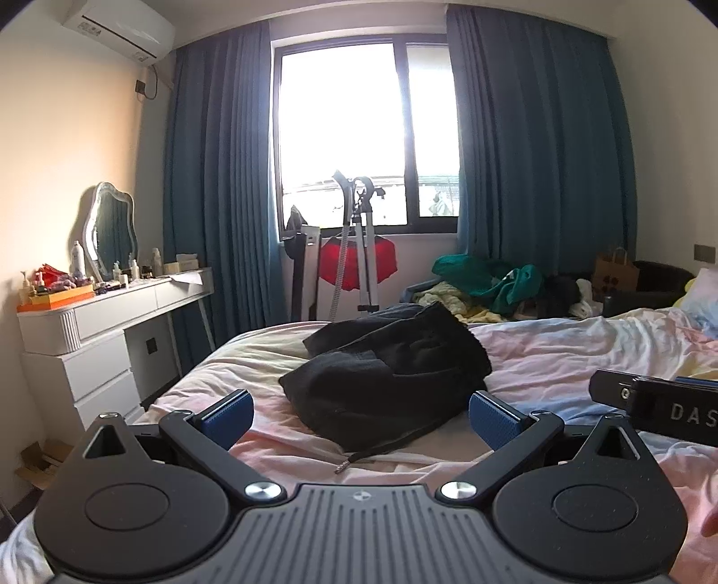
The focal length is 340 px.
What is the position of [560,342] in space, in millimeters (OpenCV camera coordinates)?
(464, 65, 689)

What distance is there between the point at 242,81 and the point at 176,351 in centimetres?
186.5

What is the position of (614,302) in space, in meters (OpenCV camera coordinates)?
(1.050, -0.050, 1.109)

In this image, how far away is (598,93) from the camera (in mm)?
1481

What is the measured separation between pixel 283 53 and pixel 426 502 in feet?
8.649

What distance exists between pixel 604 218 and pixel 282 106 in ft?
7.449

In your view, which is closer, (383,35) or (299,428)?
(299,428)

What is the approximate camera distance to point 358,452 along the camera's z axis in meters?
0.397

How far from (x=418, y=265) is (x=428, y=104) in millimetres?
1093

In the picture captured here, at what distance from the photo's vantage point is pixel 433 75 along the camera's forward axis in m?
1.805

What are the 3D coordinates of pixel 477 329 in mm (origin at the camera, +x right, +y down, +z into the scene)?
(280, 37, 786)

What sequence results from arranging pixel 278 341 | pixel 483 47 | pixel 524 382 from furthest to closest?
pixel 483 47
pixel 278 341
pixel 524 382

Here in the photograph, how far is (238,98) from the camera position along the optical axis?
1.729 meters

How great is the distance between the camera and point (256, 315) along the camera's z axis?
2051 millimetres

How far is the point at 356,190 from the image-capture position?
4.616ft

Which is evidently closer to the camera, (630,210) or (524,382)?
(524,382)

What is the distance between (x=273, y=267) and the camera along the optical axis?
200.2 centimetres

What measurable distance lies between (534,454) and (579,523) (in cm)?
2.9

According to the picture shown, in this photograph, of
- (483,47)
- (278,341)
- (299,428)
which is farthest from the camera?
(483,47)

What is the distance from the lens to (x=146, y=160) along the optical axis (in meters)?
1.682

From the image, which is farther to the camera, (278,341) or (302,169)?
(302,169)

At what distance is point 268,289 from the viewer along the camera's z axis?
6.580 feet

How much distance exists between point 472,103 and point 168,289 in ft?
6.581
